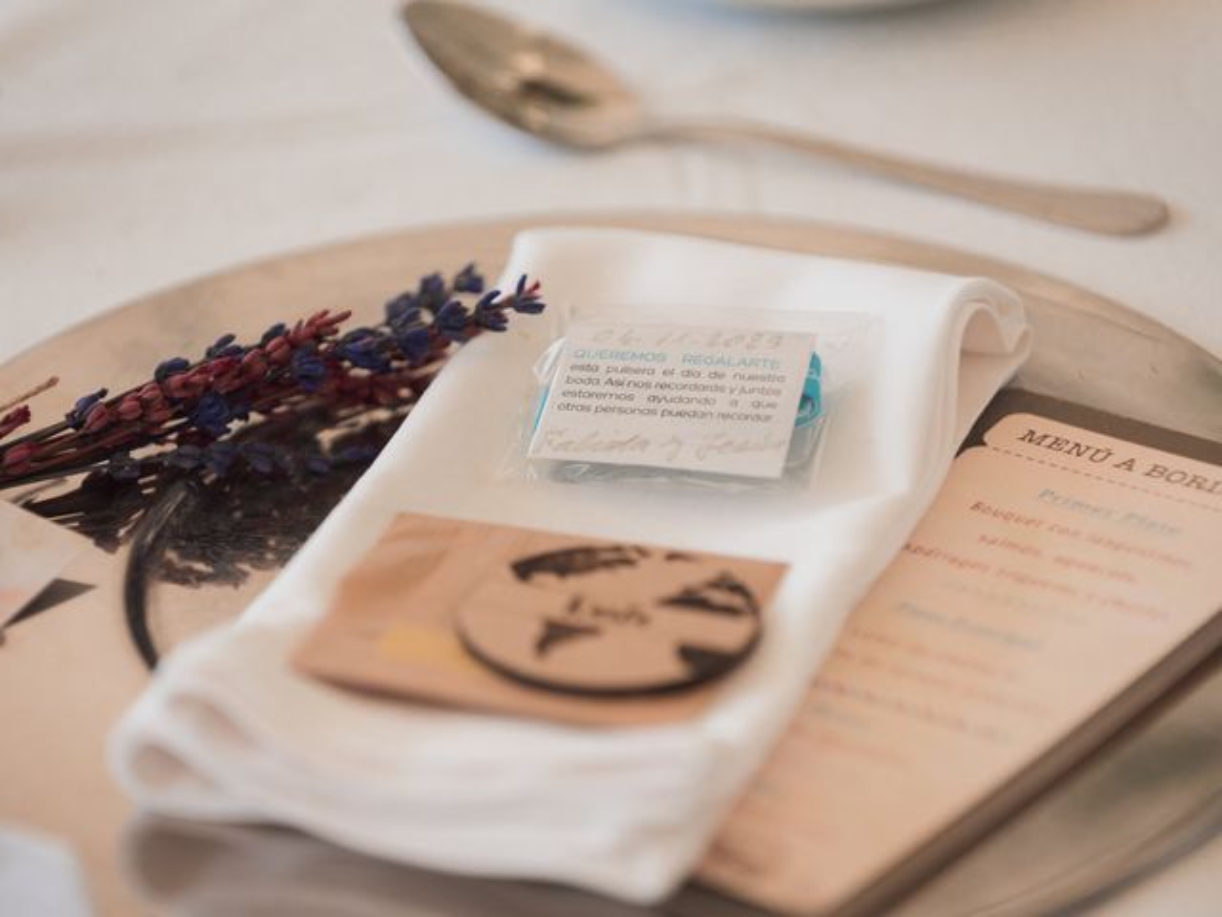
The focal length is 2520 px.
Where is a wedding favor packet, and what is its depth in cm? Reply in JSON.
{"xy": [688, 396], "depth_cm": 55.9}
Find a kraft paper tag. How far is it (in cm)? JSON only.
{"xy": [539, 621], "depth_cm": 48.9}
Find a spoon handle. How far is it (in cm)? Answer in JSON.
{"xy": [951, 178], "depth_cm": 73.6}
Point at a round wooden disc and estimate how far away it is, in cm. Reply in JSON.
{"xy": [611, 621], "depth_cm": 48.8}
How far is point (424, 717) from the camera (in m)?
0.480
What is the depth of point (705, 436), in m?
0.550
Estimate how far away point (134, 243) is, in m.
0.747
